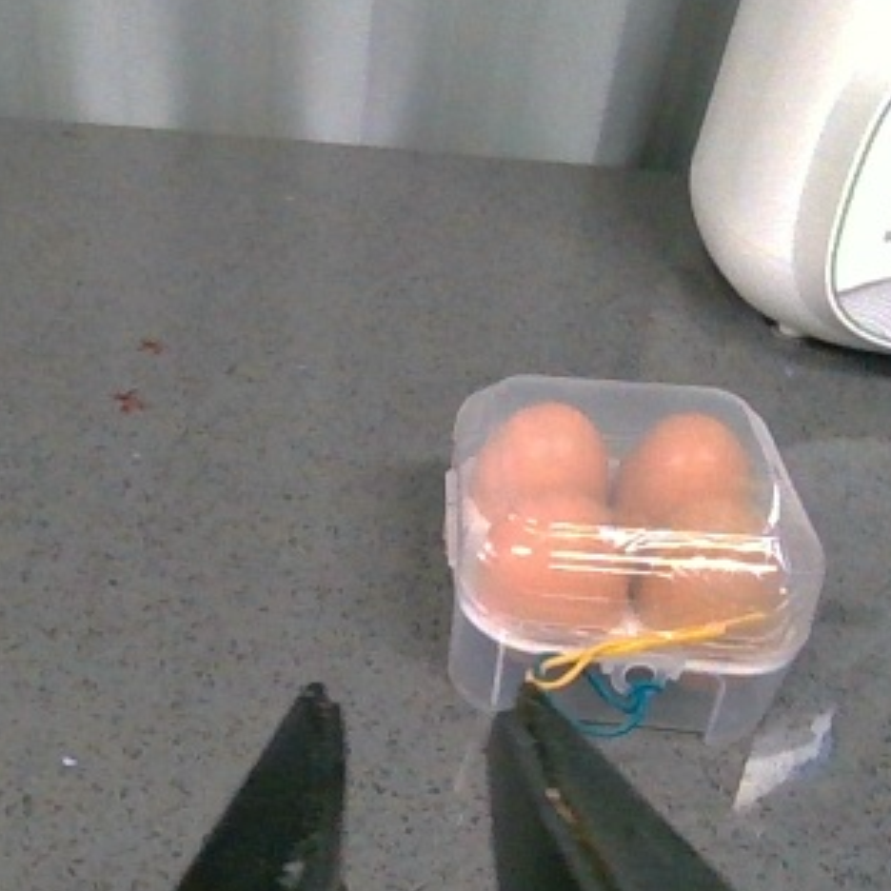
3D dist the box at x=632, y=538 to the egg at x=544, y=452 = 43 millimetres
the egg at x=544, y=452_width = 42 millimetres
